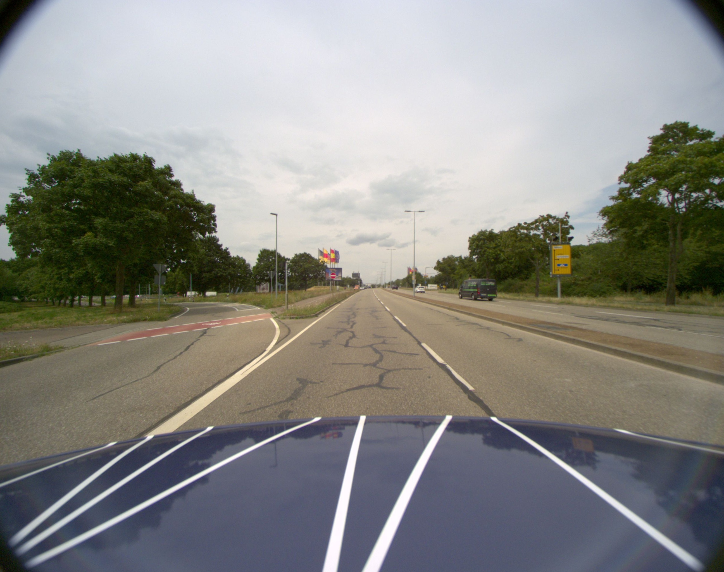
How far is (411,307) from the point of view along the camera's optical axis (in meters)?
20.5

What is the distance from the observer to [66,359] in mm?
7046

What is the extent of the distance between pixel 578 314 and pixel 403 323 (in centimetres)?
1205

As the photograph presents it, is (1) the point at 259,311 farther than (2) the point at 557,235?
No

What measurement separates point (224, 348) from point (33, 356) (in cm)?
497

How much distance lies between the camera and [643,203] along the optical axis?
566 inches

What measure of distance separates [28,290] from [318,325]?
12038 centimetres

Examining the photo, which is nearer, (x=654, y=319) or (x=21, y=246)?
(x=654, y=319)

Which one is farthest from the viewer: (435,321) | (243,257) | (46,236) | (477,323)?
(243,257)

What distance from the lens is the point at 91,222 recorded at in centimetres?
1618

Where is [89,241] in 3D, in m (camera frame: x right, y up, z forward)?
(-15.34, 2.65, 14.25)

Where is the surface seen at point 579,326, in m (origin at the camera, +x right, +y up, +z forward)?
(8.74, -1.54, 10.29)

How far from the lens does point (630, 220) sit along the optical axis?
1809 cm

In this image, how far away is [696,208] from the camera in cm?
1389

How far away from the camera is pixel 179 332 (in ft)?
36.0

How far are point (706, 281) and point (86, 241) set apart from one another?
56054mm

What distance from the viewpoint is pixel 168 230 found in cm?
1748

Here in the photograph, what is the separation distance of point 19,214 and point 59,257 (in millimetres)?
4039

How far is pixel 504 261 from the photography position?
36.2m

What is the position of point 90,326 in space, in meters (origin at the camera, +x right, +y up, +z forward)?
(-13.49, -1.86, 12.55)

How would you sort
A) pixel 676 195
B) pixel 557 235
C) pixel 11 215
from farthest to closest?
pixel 557 235, pixel 676 195, pixel 11 215

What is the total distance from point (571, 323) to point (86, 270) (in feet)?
123

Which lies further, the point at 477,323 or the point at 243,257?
the point at 243,257
